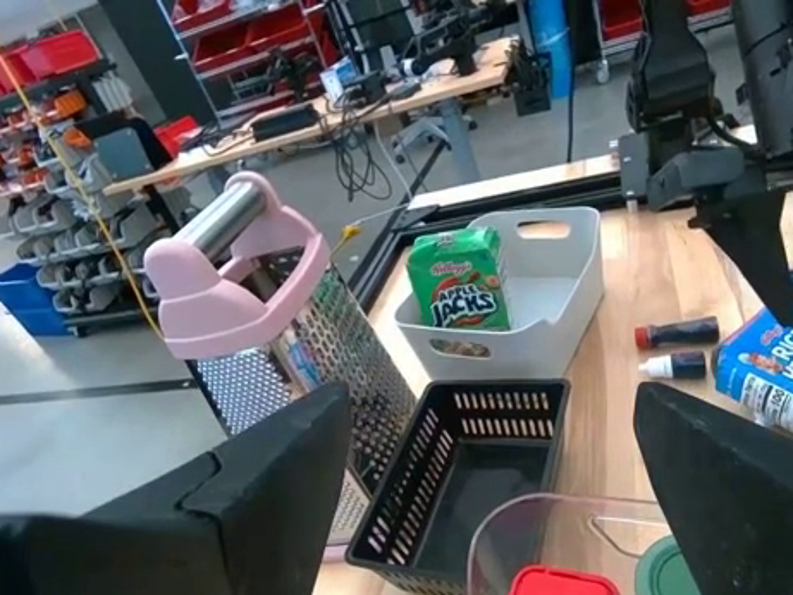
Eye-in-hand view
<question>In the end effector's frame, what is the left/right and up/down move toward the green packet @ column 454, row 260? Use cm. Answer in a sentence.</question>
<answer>The in-plane displacement from the gripper axis to the green packet @ column 454, row 260 amounts to 0.5 cm left and 5.8 cm down.</answer>
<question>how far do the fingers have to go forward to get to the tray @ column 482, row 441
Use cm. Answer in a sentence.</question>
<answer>The tray @ column 482, row 441 lies ahead of the gripper tips, along the gripper axis, by 28.2 cm.</answer>
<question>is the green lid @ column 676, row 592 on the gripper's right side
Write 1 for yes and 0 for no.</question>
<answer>1</answer>
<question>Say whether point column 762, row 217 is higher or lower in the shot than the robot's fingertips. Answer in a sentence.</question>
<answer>Point column 762, row 217 is higher in the shot.</answer>
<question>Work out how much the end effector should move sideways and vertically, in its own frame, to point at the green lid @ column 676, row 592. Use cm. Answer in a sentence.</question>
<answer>To center the green lid @ column 676, row 592 on the tool axis, the gripper moves 7.4 cm right and 10.9 cm down.</answer>
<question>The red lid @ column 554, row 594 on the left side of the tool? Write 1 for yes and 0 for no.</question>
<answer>0</answer>
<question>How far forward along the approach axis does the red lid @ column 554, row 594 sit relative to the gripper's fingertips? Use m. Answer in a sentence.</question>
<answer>The along-axis distance from the fingertips to the red lid @ column 554, row 594 works out to 0.088 m.</answer>
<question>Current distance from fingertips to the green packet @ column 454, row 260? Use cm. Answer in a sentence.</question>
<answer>The green packet @ column 454, row 260 lies roughly 34.9 cm from the fingertips.</answer>
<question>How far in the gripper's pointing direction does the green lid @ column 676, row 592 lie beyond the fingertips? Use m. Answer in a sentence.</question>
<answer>Depth-wise, along the approach, the green lid @ column 676, row 592 lies in front of the fingers by 0.059 m.</answer>
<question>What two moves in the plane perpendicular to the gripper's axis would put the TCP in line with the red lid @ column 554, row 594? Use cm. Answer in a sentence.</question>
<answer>To center the red lid @ column 554, row 594 on the tool axis, the gripper moves 3.6 cm right and 14.0 cm down.</answer>
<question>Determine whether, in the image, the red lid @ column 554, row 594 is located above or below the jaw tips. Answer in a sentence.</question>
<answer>The red lid @ column 554, row 594 appears below the jaw tips in the image.</answer>
